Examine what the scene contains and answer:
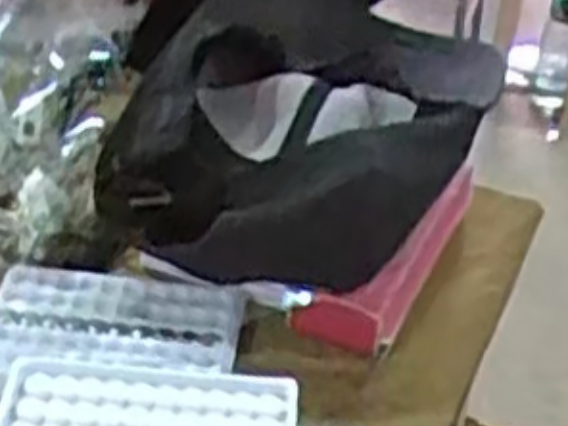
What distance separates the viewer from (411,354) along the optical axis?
617 millimetres

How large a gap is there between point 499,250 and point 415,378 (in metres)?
0.121

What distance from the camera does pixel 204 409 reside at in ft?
1.745

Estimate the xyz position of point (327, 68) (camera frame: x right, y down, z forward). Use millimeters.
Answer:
(25, -83, 710)

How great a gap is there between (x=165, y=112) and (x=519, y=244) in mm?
227

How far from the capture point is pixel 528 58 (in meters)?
2.454

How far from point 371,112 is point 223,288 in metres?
0.138

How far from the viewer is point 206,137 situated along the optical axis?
25.01 inches

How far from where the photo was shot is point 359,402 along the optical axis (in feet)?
1.914

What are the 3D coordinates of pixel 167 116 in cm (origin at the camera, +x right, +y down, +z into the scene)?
(-5.7, -4.7, 60.2)

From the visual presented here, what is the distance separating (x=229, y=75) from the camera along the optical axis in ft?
2.275

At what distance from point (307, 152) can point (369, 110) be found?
3.76 inches

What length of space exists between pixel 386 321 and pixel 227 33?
178 millimetres

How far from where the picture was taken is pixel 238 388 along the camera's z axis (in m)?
0.540

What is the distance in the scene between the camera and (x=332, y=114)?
667mm

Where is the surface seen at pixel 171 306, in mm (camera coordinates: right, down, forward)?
(-58, 48, 628)

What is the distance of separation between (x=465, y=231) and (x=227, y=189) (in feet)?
0.535

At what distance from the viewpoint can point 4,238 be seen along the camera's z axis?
0.648 metres
